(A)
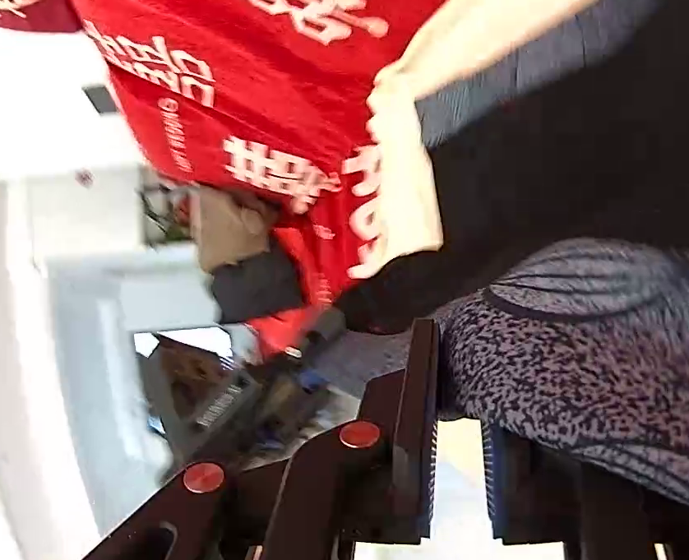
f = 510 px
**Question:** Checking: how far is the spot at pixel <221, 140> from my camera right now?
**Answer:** 1109 millimetres

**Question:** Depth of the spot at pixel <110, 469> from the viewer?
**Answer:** 3511 millimetres

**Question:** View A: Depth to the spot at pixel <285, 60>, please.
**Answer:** 643 millimetres

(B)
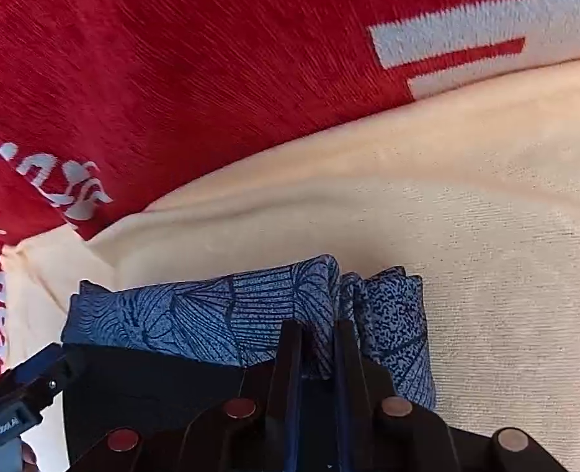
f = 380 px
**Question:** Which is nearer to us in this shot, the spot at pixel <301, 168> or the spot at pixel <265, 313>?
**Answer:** the spot at pixel <265, 313>

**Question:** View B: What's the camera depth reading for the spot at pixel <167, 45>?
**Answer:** 117 millimetres

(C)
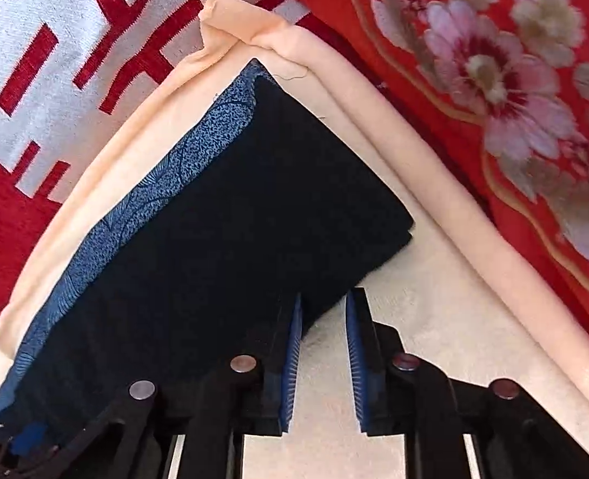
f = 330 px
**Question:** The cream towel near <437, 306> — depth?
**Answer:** 129 millimetres

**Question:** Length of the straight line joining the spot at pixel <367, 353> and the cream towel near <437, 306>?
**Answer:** 59 millimetres

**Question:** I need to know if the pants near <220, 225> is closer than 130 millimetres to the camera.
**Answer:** no

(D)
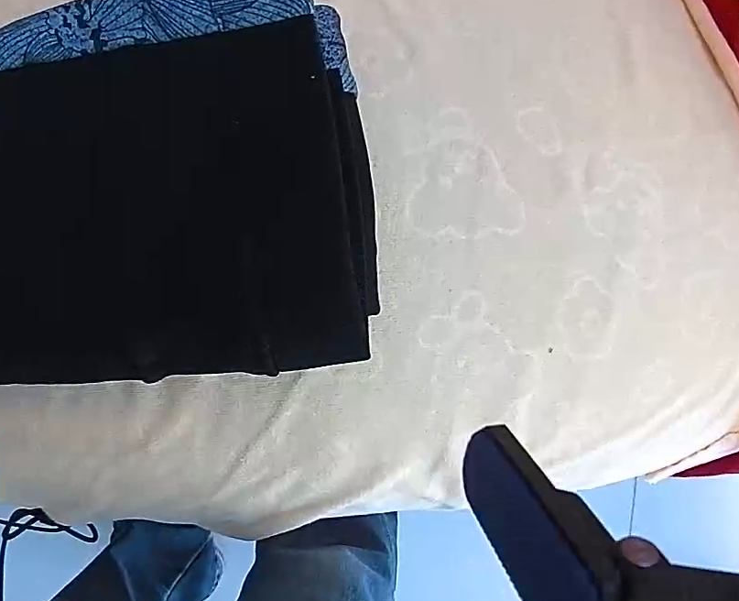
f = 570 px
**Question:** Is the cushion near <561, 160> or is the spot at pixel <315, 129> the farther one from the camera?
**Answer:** the cushion near <561, 160>

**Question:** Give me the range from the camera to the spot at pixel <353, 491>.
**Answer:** 344 millimetres

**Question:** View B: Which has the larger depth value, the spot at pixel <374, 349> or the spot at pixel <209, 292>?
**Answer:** the spot at pixel <209, 292>

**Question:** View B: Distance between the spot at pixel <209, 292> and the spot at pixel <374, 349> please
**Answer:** 66 millimetres

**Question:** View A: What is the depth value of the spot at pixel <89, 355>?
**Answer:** 3481 millimetres

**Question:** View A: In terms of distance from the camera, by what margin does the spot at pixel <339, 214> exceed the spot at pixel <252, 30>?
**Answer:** 392 millimetres

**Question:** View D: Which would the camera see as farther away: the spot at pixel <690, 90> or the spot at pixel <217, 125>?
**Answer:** the spot at pixel <690, 90>

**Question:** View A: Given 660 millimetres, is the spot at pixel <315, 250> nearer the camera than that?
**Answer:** no

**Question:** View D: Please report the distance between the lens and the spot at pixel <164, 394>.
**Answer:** 304 millimetres

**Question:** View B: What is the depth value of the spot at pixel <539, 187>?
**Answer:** 132 millimetres

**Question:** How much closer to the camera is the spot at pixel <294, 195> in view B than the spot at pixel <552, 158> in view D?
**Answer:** 128 millimetres

